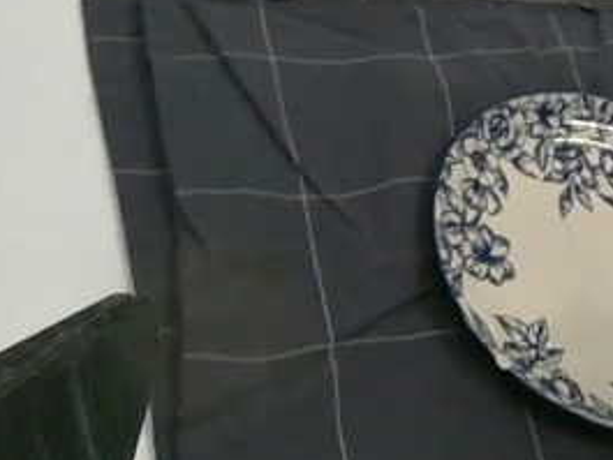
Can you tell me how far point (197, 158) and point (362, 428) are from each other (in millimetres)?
158

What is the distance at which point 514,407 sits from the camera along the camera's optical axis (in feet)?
1.445

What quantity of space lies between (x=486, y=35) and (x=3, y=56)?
0.276m

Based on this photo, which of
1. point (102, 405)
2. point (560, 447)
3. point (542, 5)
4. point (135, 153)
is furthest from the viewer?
point (542, 5)

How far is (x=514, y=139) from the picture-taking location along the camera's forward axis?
517 millimetres

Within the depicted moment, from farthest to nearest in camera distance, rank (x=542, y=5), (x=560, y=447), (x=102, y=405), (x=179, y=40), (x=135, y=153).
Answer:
(x=542, y=5)
(x=179, y=40)
(x=135, y=153)
(x=560, y=447)
(x=102, y=405)

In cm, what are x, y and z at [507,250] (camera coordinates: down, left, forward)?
(1.1, -10.9, 48.2)

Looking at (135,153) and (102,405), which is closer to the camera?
(102,405)

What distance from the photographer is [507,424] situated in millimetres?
435

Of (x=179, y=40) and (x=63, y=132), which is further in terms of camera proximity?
(x=179, y=40)

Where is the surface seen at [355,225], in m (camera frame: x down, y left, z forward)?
(-0.002, -0.026, 0.471)

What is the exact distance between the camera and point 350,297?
0.448 metres

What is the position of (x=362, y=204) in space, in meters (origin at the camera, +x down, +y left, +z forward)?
(-0.013, -0.030, 0.478)

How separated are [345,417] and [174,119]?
176 millimetres

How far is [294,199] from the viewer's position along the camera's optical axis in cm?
47.2

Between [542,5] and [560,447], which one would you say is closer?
[560,447]

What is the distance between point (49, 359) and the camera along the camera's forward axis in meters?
0.118

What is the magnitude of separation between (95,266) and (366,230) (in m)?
0.133

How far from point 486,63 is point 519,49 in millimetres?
28

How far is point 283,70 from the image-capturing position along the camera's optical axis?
51.0cm

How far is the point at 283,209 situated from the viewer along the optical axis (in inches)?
18.40

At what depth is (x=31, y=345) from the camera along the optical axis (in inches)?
4.84

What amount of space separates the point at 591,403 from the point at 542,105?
0.185 meters
